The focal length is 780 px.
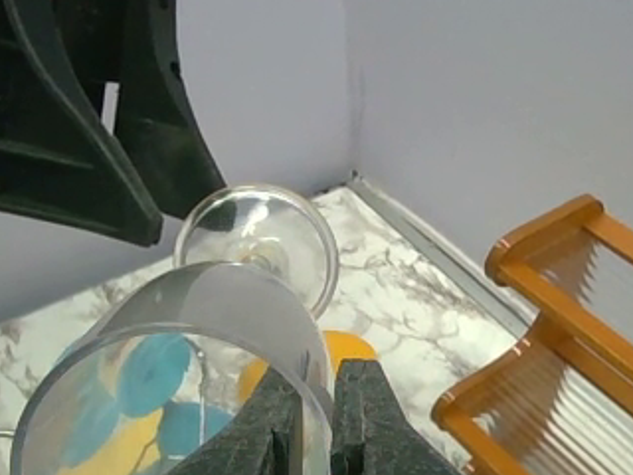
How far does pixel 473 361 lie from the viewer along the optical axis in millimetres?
845

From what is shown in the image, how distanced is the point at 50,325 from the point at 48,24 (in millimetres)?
684

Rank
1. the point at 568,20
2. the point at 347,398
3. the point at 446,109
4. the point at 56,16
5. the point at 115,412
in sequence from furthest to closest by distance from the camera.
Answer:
the point at 446,109
the point at 568,20
the point at 56,16
the point at 115,412
the point at 347,398

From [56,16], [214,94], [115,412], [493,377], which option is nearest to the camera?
[115,412]

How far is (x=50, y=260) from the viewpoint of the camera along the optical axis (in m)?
0.975

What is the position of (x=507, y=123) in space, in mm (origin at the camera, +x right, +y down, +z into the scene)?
(201, -119, 816)

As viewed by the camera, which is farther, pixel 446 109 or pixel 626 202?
pixel 446 109

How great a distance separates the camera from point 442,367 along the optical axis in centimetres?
83.9

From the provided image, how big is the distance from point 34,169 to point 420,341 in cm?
62.0

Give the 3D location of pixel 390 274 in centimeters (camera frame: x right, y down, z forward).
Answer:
(9.3, 4.6, 96.2)

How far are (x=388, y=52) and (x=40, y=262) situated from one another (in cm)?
49.7

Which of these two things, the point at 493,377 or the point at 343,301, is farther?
the point at 343,301

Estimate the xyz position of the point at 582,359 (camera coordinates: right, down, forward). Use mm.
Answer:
(220, 100, 627)

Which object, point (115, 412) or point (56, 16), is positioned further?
point (56, 16)

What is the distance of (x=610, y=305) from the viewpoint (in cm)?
63.3

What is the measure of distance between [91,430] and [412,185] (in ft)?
2.950

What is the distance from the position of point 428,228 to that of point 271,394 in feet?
3.027

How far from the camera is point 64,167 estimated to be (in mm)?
310

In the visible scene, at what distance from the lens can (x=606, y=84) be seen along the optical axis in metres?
0.677

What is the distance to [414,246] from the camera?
1002mm

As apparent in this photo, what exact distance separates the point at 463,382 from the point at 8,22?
42.3 centimetres

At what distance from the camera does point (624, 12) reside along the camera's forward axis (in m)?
0.633

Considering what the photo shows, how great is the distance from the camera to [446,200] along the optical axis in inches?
38.40
